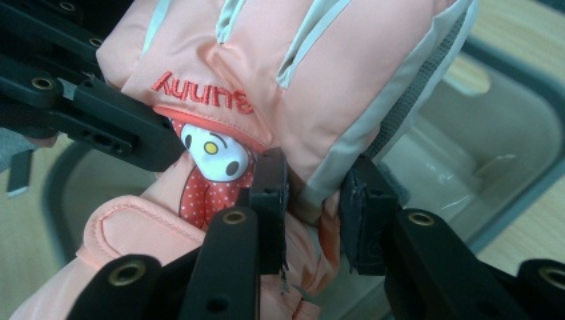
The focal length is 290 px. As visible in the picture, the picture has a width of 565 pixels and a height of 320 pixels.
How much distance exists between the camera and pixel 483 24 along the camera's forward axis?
285 mm

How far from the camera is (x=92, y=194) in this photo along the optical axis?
0.666 ft

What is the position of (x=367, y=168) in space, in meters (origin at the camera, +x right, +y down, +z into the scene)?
(0.025, 0.003, 0.084)

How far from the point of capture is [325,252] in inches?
4.09

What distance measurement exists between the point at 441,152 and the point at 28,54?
0.260m

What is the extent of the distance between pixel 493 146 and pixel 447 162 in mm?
36

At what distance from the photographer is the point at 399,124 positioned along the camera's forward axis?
0.330ft

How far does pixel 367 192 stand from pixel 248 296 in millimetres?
39

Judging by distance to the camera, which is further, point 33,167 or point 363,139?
point 33,167

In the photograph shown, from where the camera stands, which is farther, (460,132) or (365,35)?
(460,132)

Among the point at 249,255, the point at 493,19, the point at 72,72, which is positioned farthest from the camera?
the point at 493,19

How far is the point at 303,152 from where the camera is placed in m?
0.085

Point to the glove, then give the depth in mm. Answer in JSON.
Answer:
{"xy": [332, 67], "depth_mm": 75}

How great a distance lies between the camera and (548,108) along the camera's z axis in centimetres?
15.5

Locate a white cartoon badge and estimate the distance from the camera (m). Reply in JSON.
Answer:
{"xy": [213, 151], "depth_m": 0.088}

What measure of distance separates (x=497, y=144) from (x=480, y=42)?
0.234 feet

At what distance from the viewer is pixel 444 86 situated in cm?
20.7

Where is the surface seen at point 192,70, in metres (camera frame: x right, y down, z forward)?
(-0.028, -0.028, 0.091)

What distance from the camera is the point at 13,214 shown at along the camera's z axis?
27.7 centimetres
